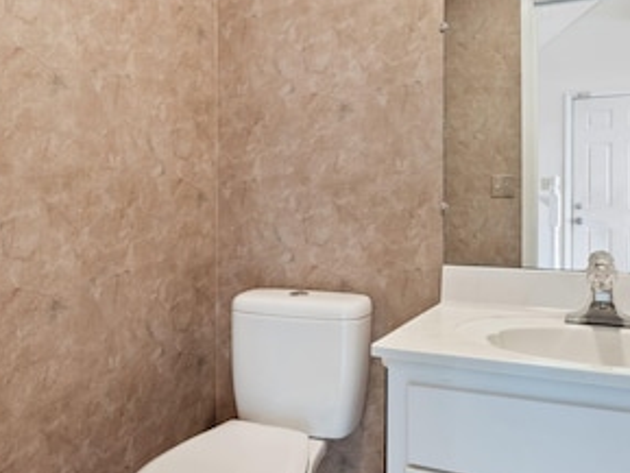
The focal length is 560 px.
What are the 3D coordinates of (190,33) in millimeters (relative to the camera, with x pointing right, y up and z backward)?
(-392, 644, -1767)

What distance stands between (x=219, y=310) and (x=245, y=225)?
0.31m

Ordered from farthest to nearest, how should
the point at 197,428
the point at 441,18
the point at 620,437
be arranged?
the point at 197,428 > the point at 441,18 > the point at 620,437

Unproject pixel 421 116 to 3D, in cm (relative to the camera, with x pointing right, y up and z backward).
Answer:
(31, 34, -160)

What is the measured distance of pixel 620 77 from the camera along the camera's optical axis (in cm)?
139

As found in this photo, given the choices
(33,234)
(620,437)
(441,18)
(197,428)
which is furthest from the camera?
(197,428)

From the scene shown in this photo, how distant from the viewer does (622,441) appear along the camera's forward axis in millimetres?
894

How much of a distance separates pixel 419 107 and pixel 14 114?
3.40ft

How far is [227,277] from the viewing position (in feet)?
6.19

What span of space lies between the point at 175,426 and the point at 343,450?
0.52 meters

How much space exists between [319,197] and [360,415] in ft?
2.14

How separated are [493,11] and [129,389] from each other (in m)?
1.44

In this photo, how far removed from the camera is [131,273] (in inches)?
61.9

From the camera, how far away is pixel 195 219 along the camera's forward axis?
1.80 metres

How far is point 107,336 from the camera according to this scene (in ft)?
4.92

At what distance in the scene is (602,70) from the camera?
55.5 inches

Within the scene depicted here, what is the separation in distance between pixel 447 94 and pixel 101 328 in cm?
113

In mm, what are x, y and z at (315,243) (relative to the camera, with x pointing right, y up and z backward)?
(1, -18, -1753)

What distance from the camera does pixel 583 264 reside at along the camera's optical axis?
1.43 m

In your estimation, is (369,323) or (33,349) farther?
(369,323)

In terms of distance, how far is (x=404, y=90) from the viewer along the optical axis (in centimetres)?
162

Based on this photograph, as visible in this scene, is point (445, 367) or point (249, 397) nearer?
point (445, 367)
